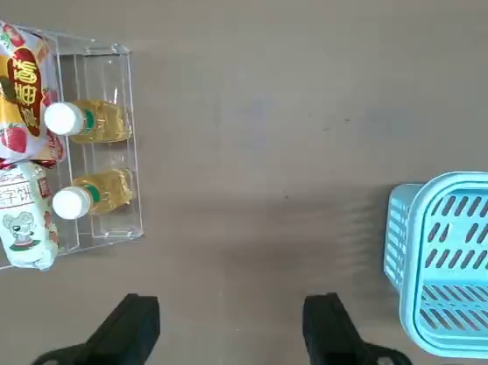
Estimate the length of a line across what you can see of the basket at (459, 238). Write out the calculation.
Real span ≈ 22.9 cm
Edges: (458, 172), (458, 356)
Apparent span = 356 - 172 = 184 px
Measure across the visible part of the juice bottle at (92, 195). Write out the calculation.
Real span ≈ 5.8 cm
Edges: (88, 175), (97, 214)
Apparent span = √((97 - 88)² + (214 - 175)²) = 40 px
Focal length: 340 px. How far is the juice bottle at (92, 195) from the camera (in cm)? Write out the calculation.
Depth = focal length × real span / apparent span = 340 × 5.8 / 40 = 49.3 cm
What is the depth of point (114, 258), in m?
0.599
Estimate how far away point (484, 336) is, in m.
0.440
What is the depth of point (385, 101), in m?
0.552
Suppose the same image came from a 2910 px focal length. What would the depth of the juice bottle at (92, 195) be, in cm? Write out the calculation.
Depth = focal length × real span / apparent span = 2910 × 5.8 / 40 = 421.9 cm
